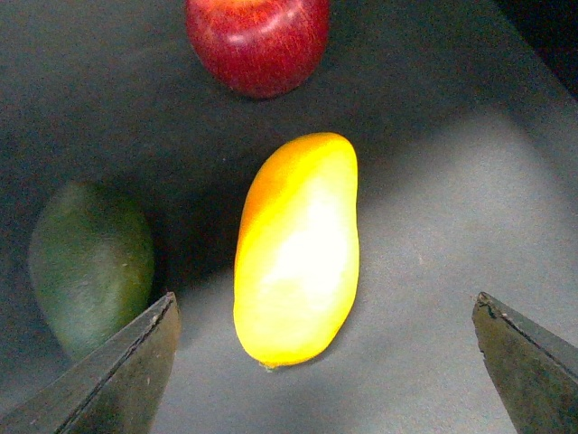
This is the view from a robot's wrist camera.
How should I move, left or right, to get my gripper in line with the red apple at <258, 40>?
left
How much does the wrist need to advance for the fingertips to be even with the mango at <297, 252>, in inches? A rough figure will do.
2
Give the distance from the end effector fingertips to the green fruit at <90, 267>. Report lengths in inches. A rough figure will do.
5
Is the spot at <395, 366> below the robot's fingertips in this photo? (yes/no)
Yes.
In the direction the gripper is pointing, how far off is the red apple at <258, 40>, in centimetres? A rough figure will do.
12
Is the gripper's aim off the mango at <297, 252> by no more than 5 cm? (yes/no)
Yes.
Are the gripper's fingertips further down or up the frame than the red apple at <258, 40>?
Down.
